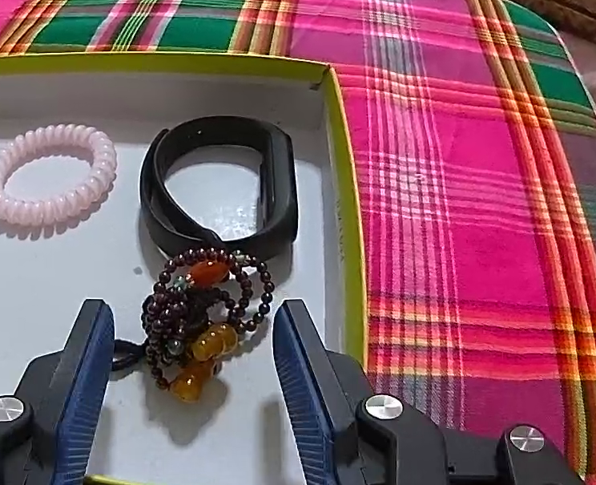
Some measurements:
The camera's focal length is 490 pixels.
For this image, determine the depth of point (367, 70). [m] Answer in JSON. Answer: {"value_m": 0.232}
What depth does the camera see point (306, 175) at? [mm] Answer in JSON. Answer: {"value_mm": 189}
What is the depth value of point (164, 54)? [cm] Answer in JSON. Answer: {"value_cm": 17.9}
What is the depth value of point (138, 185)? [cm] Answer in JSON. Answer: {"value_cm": 17.8}
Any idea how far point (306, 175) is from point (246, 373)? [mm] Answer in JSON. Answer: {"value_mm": 81}
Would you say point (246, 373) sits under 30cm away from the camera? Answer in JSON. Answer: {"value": true}
